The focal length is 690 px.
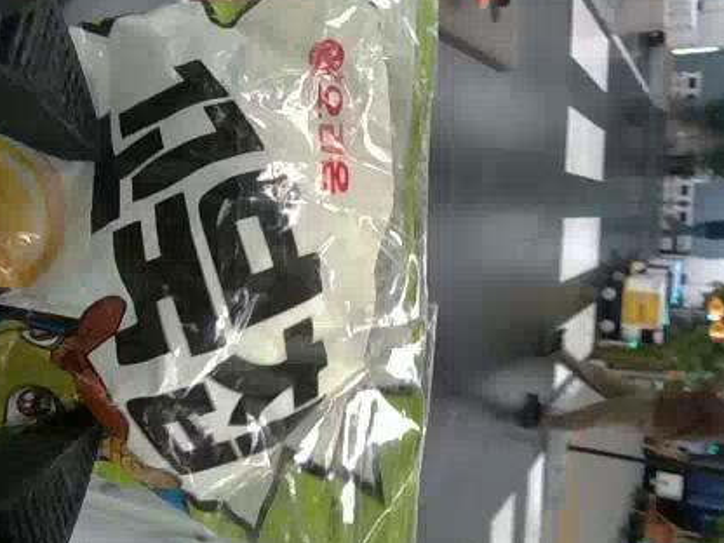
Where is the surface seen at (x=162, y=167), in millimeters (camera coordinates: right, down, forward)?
(-43, -22, 147)

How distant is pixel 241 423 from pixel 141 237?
4.7 centimetres

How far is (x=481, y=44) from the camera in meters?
1.277

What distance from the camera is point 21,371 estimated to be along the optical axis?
153 mm

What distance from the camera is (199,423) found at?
0.486ft

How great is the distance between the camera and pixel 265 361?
6.04 inches

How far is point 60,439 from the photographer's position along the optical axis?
0.141 metres

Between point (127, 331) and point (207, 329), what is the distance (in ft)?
0.055

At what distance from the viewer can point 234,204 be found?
0.483ft

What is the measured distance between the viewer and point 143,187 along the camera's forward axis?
0.484 feet

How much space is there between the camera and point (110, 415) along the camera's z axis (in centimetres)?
14.4

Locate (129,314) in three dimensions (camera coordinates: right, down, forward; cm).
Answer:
(-4.9, 0.9, 14.5)

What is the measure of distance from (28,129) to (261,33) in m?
0.056

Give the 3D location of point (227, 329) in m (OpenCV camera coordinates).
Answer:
(-0.029, 0.013, 0.148)

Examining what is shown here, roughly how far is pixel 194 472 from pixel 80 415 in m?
0.028

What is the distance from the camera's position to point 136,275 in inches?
5.74
